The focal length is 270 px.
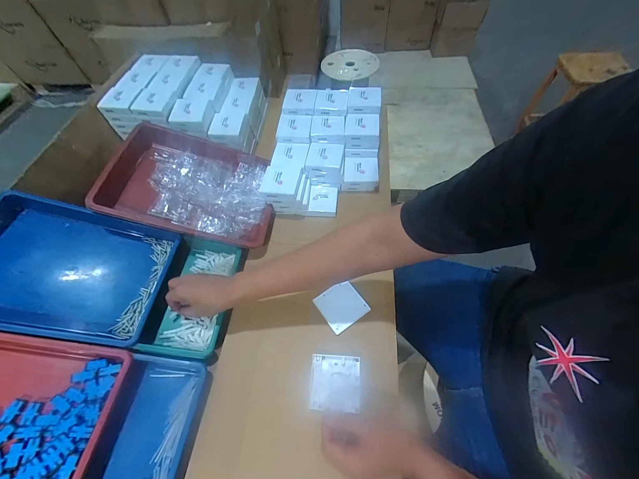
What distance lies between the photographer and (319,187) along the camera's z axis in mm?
696

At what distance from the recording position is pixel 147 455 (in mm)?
431

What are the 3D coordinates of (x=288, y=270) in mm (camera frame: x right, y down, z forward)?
(-50, 50, 437)

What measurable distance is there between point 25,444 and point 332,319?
494mm

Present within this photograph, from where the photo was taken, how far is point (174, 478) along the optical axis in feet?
1.36

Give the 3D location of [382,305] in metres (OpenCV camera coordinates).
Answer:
(0.130, 0.135, 0.550)

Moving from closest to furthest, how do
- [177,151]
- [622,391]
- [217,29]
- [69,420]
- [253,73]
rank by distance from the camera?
[622,391]
[69,420]
[177,151]
[217,29]
[253,73]

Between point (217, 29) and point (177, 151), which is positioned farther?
point (217, 29)

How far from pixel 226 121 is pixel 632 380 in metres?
0.82

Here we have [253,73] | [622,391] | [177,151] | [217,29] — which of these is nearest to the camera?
[622,391]

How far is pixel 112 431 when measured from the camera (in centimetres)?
42.5

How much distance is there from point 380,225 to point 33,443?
0.59 meters

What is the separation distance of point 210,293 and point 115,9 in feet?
5.35

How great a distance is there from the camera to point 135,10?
3.789ft

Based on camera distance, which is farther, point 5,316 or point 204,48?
point 204,48

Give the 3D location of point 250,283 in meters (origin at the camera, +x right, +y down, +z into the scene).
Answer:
(-0.116, 0.074, 0.451)

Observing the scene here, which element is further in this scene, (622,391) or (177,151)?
(177,151)

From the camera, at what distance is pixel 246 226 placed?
65.1cm

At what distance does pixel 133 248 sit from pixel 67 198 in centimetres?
21.6

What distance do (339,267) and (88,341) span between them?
17.07 inches

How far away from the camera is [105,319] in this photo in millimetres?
490

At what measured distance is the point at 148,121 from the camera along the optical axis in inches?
26.85

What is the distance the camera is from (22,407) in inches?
15.86
